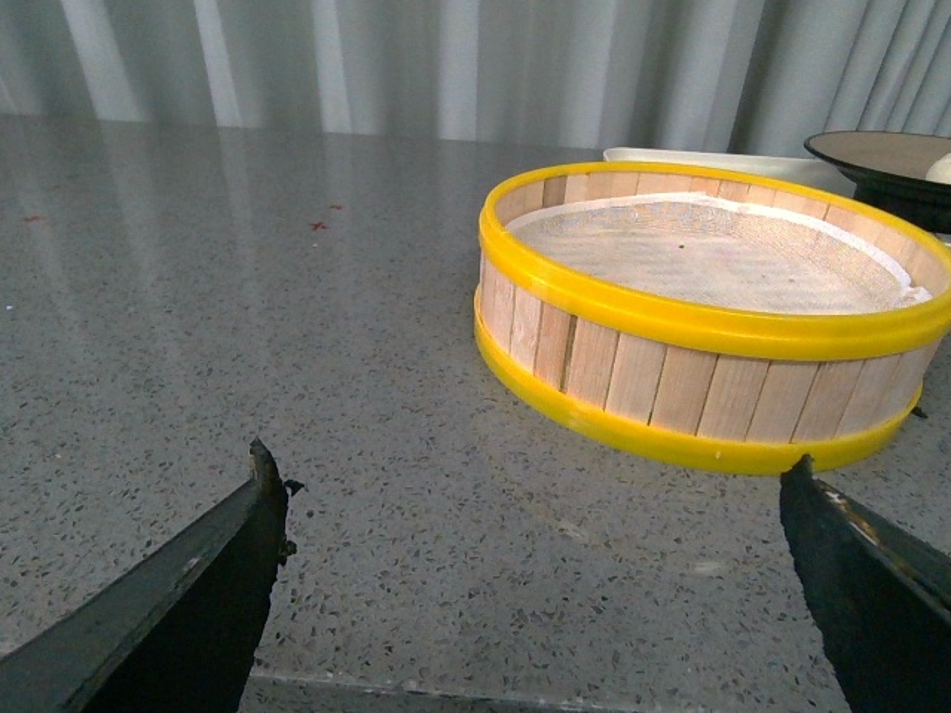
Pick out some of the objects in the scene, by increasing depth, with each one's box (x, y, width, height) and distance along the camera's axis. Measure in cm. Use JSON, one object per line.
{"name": "yellow rimmed wooden drum", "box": [476, 162, 475, 312], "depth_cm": 20.3}
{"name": "white round object", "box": [926, 153, 25, 31], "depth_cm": 42.2}

